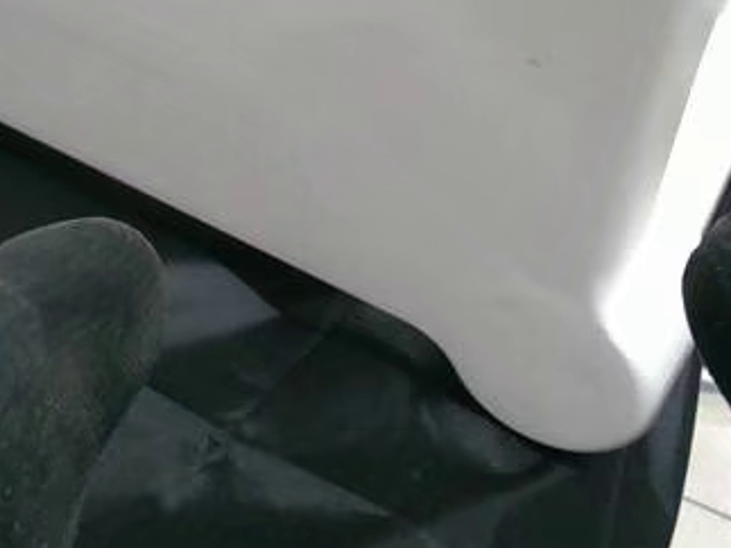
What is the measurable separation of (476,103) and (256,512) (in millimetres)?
116

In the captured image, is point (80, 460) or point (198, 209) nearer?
point (80, 460)

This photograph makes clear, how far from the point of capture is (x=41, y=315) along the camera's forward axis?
2.95 inches

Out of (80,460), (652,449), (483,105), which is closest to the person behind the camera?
(80,460)

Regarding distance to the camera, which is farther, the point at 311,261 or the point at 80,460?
the point at 311,261

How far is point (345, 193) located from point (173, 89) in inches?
1.98

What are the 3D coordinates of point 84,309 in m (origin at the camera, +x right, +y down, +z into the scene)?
(-0.025, 0.003, 0.081)

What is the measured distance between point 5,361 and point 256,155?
161mm

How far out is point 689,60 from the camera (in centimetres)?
16.9

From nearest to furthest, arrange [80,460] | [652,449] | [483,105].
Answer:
[80,460] < [483,105] < [652,449]

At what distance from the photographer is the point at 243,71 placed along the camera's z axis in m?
0.21

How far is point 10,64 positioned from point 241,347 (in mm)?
101

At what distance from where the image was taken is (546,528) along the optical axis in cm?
24.0

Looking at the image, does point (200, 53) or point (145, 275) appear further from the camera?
point (200, 53)

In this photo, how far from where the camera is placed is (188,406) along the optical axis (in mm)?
250

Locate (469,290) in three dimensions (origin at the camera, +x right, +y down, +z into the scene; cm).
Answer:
(2.5, 0.4, 22.1)

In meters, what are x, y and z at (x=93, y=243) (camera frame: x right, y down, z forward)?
(-0.026, -0.003, 0.089)

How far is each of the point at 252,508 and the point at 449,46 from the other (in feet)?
0.41

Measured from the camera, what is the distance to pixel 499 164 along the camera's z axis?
19.3 centimetres

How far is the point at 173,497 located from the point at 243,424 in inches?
1.06

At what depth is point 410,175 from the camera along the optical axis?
0.677 ft

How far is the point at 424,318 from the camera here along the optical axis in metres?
0.23

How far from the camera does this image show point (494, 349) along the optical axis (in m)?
0.23
